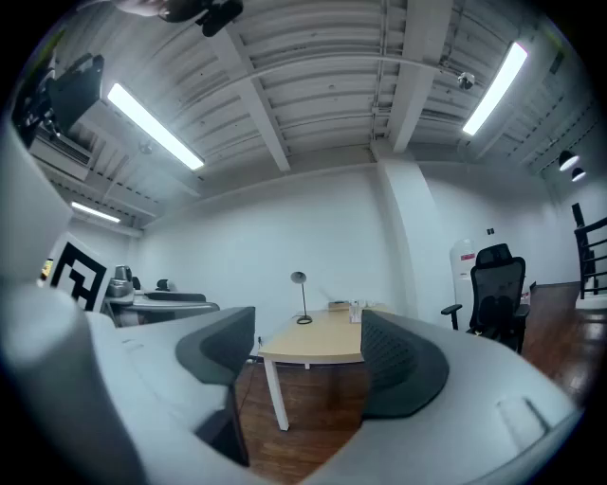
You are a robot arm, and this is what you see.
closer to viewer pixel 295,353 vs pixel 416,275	Pixel 295,353
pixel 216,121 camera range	130 cm
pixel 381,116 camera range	134 cm
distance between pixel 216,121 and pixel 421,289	301 cm
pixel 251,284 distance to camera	183 cm
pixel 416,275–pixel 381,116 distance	194 cm
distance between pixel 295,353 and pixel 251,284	136 cm
